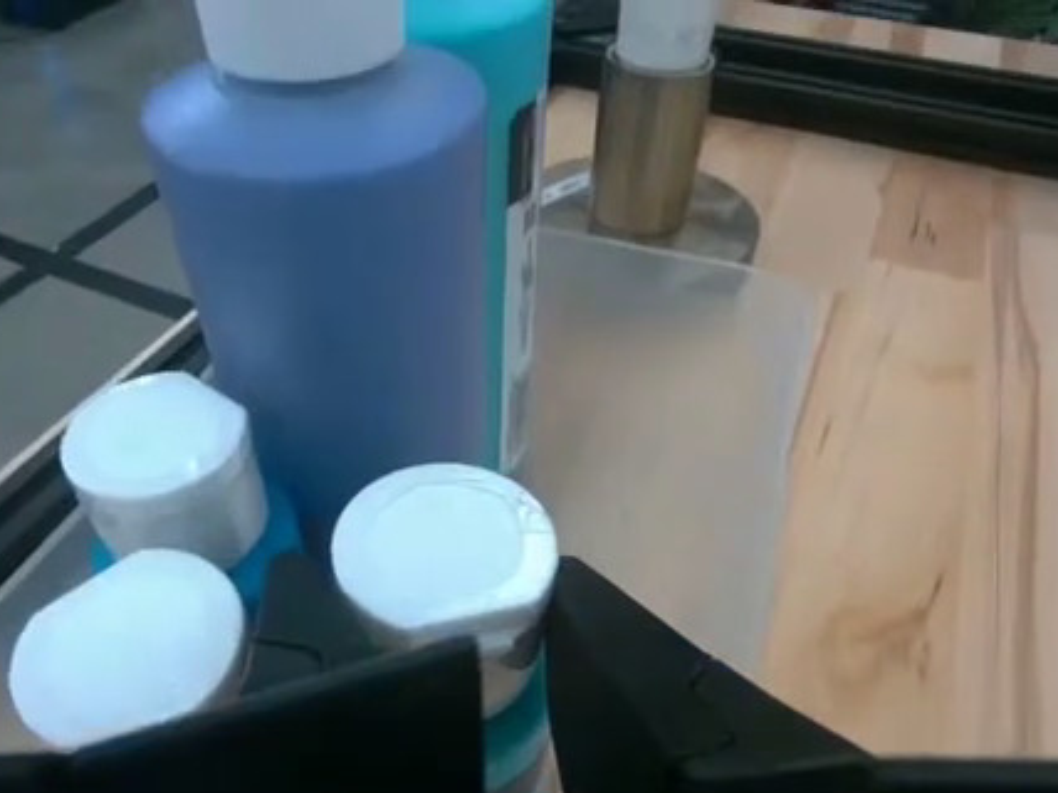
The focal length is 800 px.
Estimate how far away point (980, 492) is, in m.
0.24
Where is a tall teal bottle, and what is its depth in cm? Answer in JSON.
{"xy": [485, 45], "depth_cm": 13.6}
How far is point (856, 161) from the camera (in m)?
0.38
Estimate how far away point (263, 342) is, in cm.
11.6
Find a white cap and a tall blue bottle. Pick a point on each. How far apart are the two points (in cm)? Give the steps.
White cap: pixel (283, 40), depth ~ 9.7 cm
Tall blue bottle: pixel (315, 132), depth ~ 10.0 cm
Difference across the image ~ 1.0 cm
Depth difference = 10.0 - 9.7 = 0.3 cm
Straight-line distance = sqrt(difference across the image**2 + depth difference**2) = sqrt(1.0**2 + 0.3**2) = 1.0 cm
